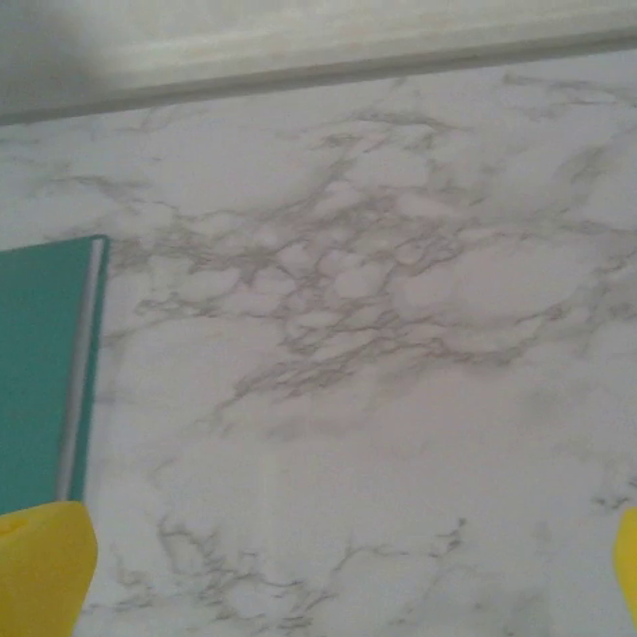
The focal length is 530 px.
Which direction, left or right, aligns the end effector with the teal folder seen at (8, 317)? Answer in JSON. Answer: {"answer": "left"}
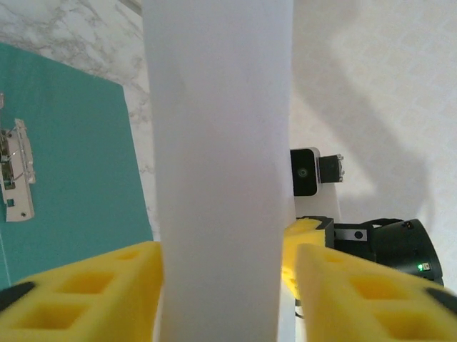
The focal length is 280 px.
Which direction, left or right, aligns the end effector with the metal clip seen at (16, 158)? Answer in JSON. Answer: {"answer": "left"}
